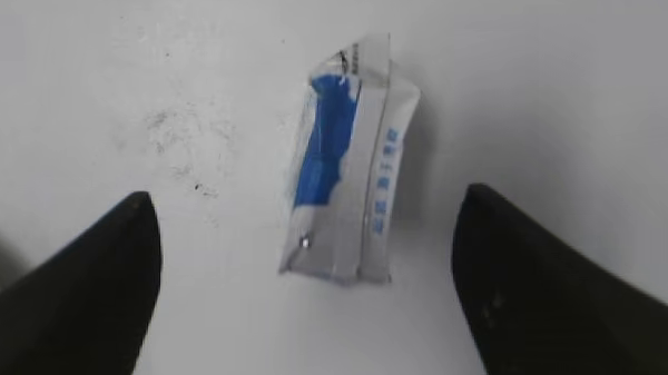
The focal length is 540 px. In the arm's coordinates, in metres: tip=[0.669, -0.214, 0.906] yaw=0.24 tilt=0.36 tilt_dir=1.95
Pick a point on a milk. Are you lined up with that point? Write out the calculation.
Milk: pixel (345, 166)
Spot straight below the gripper: (313, 192)
Offset right in the picture ≈ 0.009 m
Offset up in the picture ≈ 0.008 m
Picture right, in the arm's axes = (cos(yaw), sin(yaw)) = (cos(0.24), sin(0.24)) = (0.971, 0.238)
Picture up, in the arm's axes = (-sin(yaw), cos(yaw)) = (-0.238, 0.971)
Move = offset right × picture right + offset up × picture up = 0.009 × (0.971, 0.238) + 0.008 × (-0.238, 0.971) = (0.007, 0.010) m
Goal = tip + move = (0.669, -0.214) + (0.007, 0.010) = (0.676, -0.204) m
Length of the move = √(0.007² + 0.010²) = 0.012 m
Lined up (within 0.02 m)? 0.012 < 0.02, so yes
